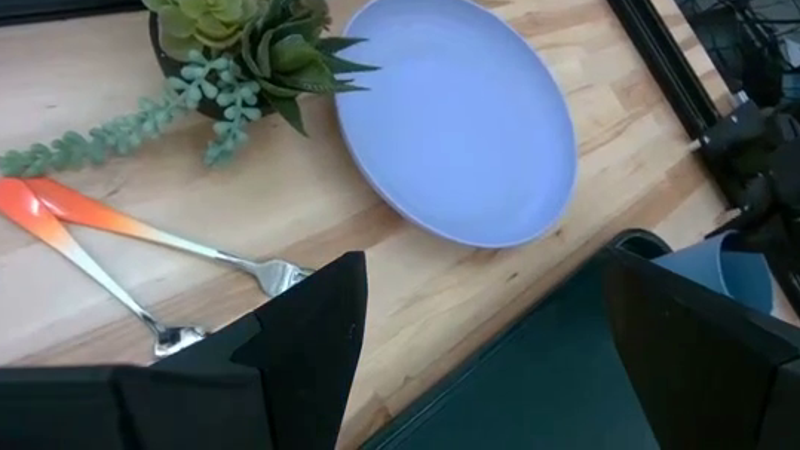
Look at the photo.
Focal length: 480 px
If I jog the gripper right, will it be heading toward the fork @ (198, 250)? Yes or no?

no

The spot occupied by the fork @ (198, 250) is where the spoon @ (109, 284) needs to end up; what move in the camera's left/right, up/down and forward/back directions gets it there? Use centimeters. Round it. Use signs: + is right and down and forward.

(4, -2, 3)

